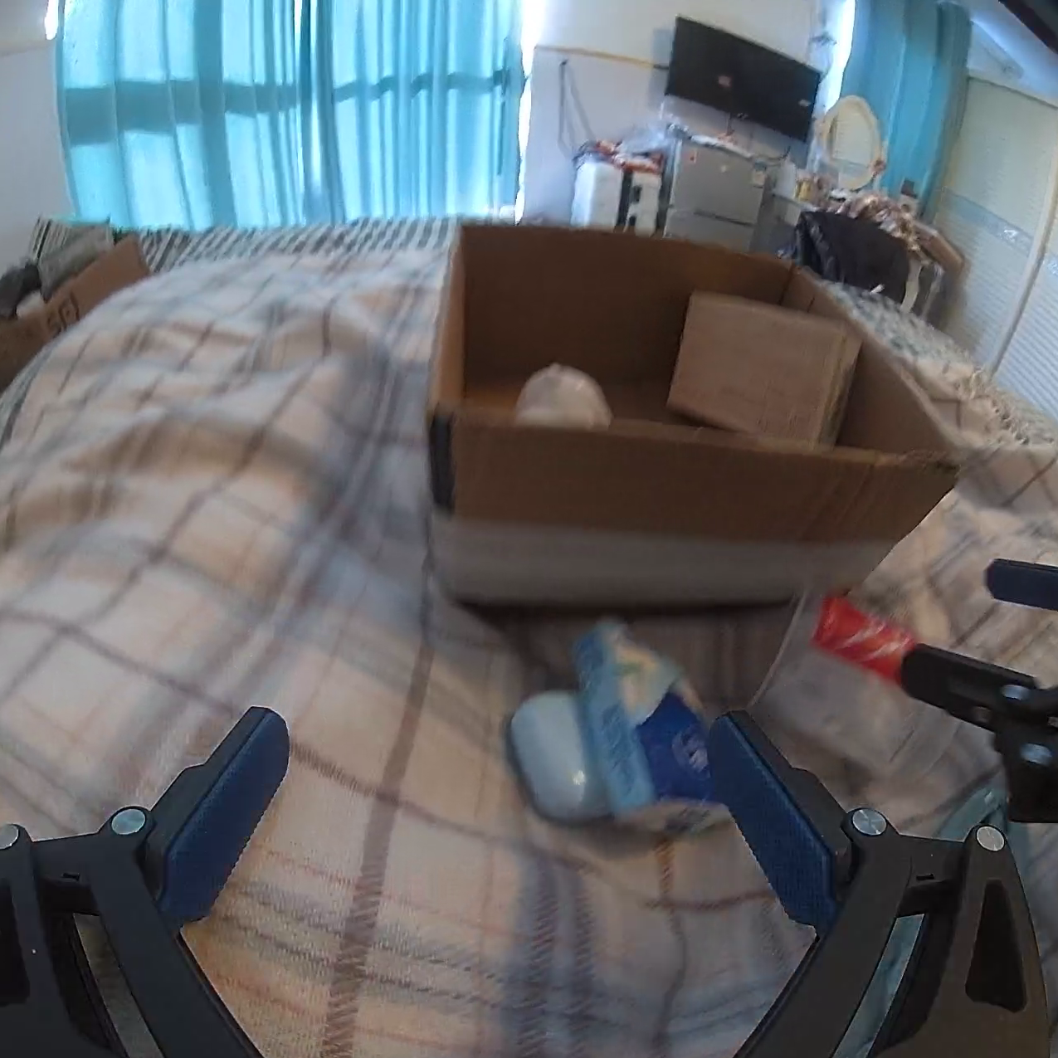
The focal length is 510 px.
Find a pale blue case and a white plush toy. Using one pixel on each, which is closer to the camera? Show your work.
Pale blue case: at (558, 768), depth ≈ 15.4 cm
White plush toy: at (563, 397), depth ≈ 23.6 cm
Comparison: 15.4 < 23.6
Closer to the camera: pale blue case
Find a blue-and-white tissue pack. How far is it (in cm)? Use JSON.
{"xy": [641, 739], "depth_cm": 14.8}
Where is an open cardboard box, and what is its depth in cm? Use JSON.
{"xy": [683, 499], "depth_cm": 15.3}
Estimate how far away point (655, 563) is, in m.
0.182
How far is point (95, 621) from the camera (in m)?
0.117
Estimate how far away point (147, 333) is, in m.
0.272
